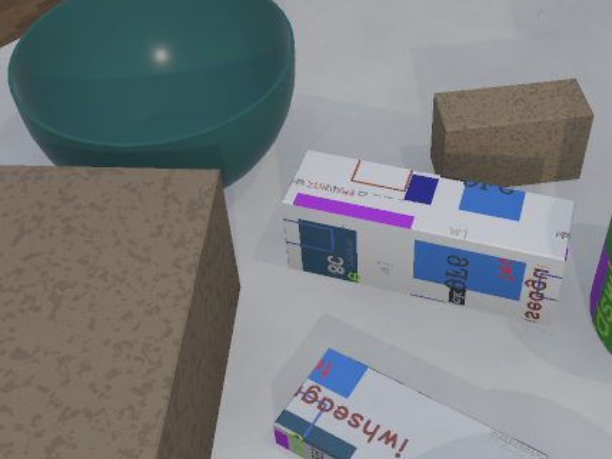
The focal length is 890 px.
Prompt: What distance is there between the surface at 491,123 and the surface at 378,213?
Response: Approx. 72 mm.

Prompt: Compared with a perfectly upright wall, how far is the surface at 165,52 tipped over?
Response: Approx. 29 degrees.

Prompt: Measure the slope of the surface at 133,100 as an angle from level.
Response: Approx. 44 degrees.

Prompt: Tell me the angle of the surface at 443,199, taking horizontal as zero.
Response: Approx. 0 degrees.

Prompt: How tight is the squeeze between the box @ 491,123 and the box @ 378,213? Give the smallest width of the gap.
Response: Approx. 28 mm.

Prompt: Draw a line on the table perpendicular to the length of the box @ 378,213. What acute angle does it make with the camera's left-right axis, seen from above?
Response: Approx. 68 degrees.

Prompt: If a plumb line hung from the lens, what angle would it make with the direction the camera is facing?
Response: Approx. 42 degrees.

